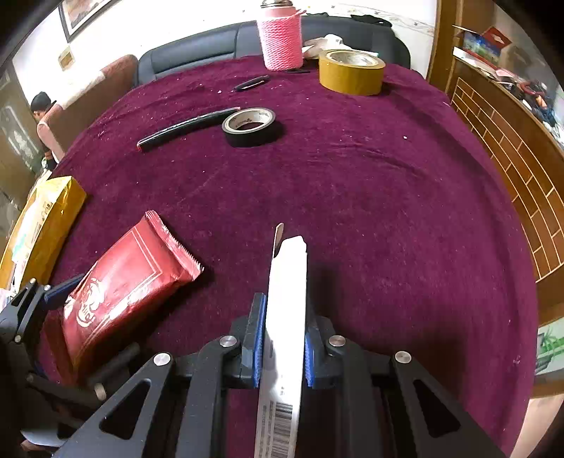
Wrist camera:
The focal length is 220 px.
The distance from the desk seen at (352, 183) to the flat white carton seen at (285, 299) is 11.9 cm.
Looking at the surface at (132, 99) and the surface at (403, 310), what sits nearer the lens is the surface at (403, 310).
In this image, the depth of the flat white carton seen at (285, 299) is roughly 9.6 cm.
The camera is separated from the surface at (289, 305) by 9.3 cm.
A string stretched from the surface at (322, 215) to the surface at (266, 181) would measure 5.6 cm.
